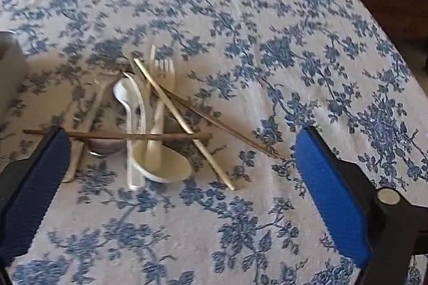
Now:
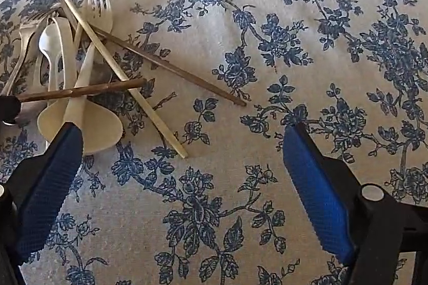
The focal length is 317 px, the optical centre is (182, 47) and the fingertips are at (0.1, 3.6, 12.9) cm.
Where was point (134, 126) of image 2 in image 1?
[196, 166]
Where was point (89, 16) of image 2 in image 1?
[156, 77]
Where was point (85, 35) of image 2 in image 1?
[153, 91]
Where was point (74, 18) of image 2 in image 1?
[143, 76]
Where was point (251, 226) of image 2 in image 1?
[276, 236]
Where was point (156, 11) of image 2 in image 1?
[208, 80]
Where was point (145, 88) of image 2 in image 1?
[204, 139]
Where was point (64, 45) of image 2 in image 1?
[142, 99]
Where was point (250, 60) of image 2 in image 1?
[279, 126]
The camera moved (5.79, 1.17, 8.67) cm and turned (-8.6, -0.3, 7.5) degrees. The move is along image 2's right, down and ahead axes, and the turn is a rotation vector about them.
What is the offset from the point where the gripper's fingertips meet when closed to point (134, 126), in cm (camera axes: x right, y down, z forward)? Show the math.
Match in image 1: (196, 166)
Lens distortion: small
Corrected for the turn = (196, 166) rotated by (8.6, 0.3, -7.5) degrees = (209, 112)
Parallax in x = 209 - 134 = 75 px
Pixels from centre = 209 - 182 = 27 px
Depth = (focal length * move right - pixels from centre * move ahead) / parallax = (317 * 5.79 - 27 * 8.67) / 75 = (1835.43 - 234.09) / 75 = 1601.34 / 75 = 21.4 cm
Right of the camera ≈ -3.4 cm
Down from the camera ≈ 5.5 cm
Offset = (right, down, depth) - fingertips = (-3.4, 5.5, 21.4) - (0.1, 3.6, 12.9) = (-3.5, 1.9, 8.5) cm
Would closing now pinch that exact spot? no
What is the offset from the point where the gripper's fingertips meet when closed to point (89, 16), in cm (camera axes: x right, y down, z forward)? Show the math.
Match in image 1: (156, 77)
Lens distortion: small
Corrected for the turn = (156, 77) rotated by (8.6, 0.3, -7.5) degrees = (159, 32)
Parallax in x = 159 - 89 = 70 px
Pixels from centre = 159 - 182 = -23 px
Depth = (focal length * move right - pixels from centre * move ahead) / parallax = (317 * 5.79 - (-23) * 8.67) / 70 = (1835.43 - (-199.41)) / 70 = 2034.84 / 70 = 29.1 cm
Right of the camera ≈ -8.9 cm
Down from the camera ≈ -3.0 cm
Offset = (right, down, depth) - fingertips = (-8.9, -3.0, 29.1) - (0.1, 3.6, 12.9) = (-9.0, -6.6, 16.2) cm
Would closing now pinch that exact spot? no
